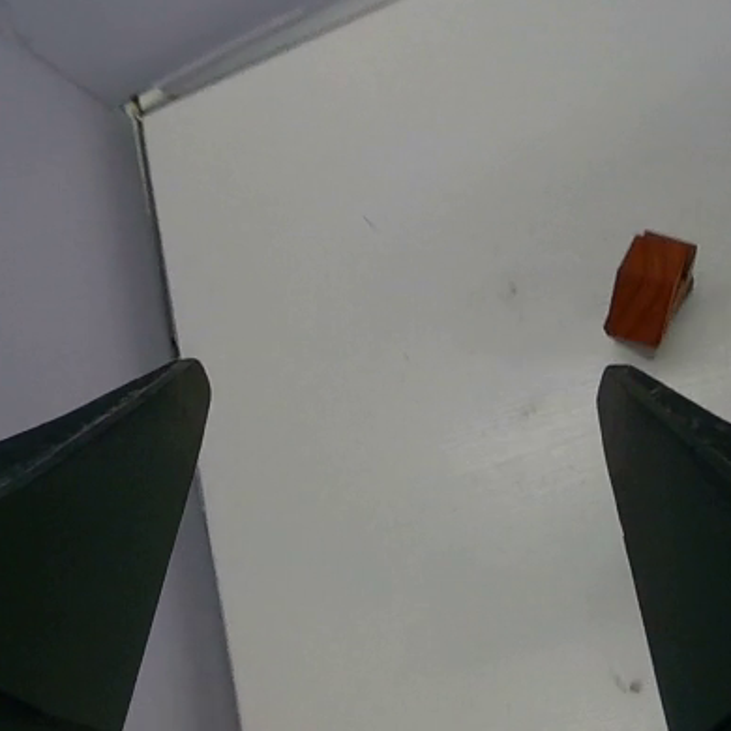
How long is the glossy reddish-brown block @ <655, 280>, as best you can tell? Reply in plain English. The object referred to as the glossy reddish-brown block @ <655, 280> is roughly 6 cm long.
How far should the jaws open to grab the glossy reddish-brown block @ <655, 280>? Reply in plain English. The glossy reddish-brown block @ <655, 280> is roughly 4 cm across.
